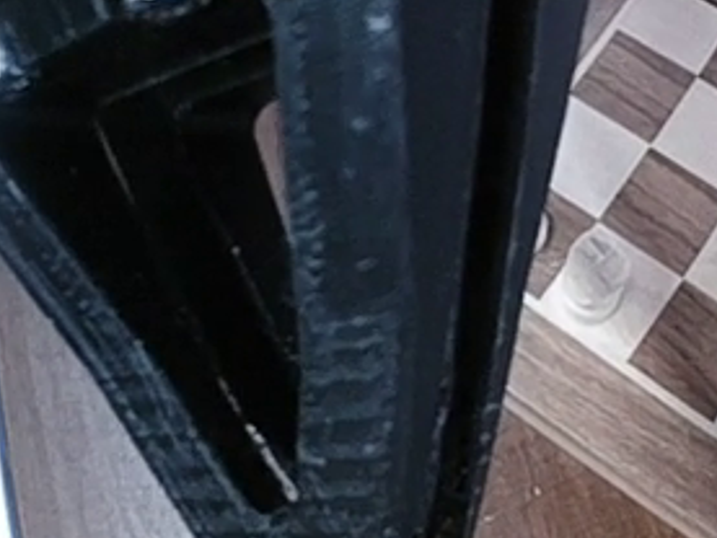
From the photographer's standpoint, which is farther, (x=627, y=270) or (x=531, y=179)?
(x=627, y=270)

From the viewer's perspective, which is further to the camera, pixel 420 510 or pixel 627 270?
pixel 627 270

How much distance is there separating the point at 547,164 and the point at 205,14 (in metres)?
0.039

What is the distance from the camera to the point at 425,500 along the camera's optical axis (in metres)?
0.080

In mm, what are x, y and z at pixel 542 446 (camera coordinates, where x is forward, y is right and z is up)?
(257, 55, -54)

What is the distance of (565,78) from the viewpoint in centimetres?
8.9

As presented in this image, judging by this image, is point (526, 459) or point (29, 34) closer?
point (29, 34)

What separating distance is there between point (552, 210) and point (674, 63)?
6.5 cm

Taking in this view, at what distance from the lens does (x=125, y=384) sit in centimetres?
8.4

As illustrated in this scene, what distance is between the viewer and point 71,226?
81 millimetres

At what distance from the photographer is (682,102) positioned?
257 millimetres

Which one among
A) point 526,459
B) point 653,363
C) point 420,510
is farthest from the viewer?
point 526,459

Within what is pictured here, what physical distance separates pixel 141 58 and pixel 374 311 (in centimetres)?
3.1

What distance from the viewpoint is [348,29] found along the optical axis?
57 mm

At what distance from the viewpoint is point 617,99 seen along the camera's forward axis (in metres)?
0.262

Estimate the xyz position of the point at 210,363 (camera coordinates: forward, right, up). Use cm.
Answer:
(8.8, -1.5, -1.0)

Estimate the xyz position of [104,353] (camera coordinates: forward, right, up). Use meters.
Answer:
(0.084, -0.025, -0.009)

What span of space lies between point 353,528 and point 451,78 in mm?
39

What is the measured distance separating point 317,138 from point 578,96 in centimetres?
21.9

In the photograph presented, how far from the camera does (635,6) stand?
27.0 centimetres

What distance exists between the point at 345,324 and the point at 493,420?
29 millimetres

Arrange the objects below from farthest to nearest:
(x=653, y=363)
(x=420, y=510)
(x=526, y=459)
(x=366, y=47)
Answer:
(x=526, y=459) > (x=653, y=363) > (x=420, y=510) > (x=366, y=47)

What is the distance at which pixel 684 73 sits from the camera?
260mm
